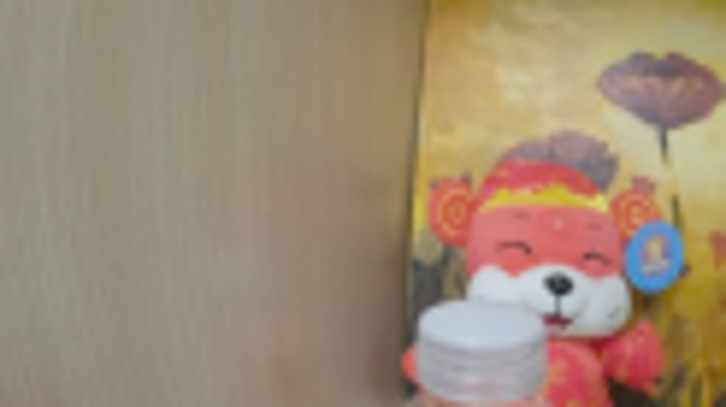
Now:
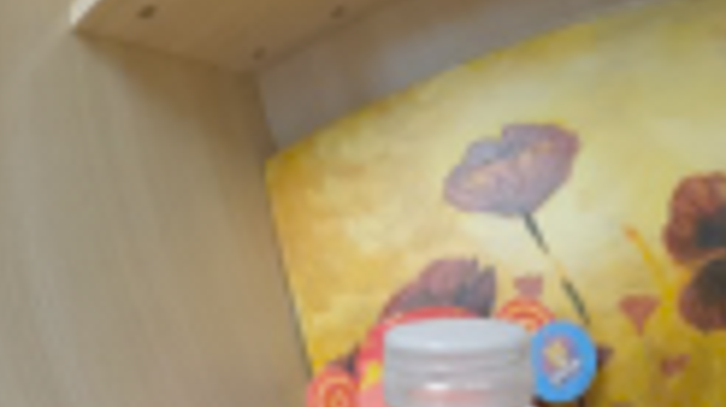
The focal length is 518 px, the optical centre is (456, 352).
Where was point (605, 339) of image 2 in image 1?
[689, 257]
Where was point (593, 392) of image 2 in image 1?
[666, 294]
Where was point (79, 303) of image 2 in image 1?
[270, 30]
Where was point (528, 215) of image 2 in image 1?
[663, 130]
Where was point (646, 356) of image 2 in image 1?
[714, 287]
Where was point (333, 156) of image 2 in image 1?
[505, 7]
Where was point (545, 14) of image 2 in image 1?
out of view
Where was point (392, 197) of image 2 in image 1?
[549, 64]
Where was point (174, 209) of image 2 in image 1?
out of view
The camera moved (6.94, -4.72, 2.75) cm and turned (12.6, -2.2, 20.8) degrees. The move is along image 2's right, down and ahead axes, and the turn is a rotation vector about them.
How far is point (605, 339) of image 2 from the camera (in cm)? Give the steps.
Match in image 1: (689, 257)
Lens distortion: too large to triangulate
Depth ≈ 36.0 cm
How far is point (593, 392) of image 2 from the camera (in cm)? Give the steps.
Match in image 1: (666, 294)
Lens distortion: too large to triangulate
Depth ≈ 36.4 cm
